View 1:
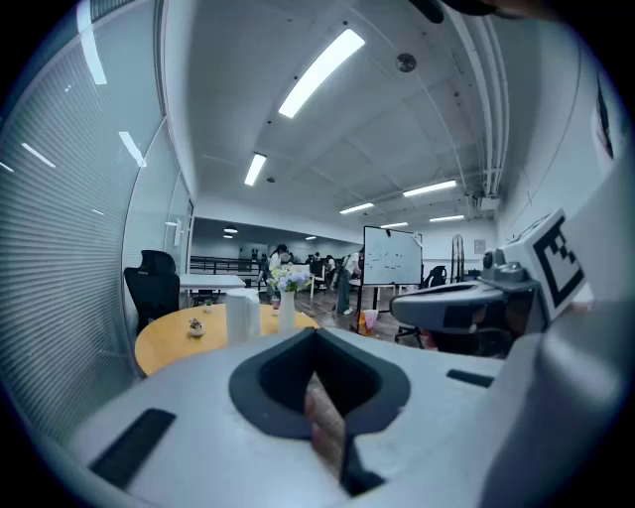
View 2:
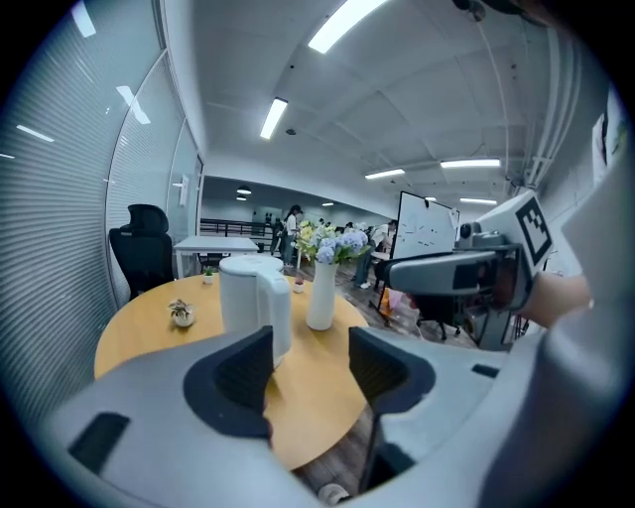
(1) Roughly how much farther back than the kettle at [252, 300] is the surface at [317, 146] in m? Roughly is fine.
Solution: 3.6 metres
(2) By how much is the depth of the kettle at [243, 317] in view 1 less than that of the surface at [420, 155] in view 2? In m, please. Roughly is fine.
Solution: 2.7 metres
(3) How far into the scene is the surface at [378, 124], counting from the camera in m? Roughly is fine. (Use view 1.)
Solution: 2.1 metres
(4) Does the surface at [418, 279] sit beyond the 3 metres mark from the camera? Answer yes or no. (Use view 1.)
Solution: No
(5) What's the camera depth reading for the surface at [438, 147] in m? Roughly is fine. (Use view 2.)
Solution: 2.6 metres
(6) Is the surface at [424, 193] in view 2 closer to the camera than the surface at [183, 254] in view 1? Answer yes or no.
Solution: No
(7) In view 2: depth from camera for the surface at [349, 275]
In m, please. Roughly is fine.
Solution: 3.5 metres
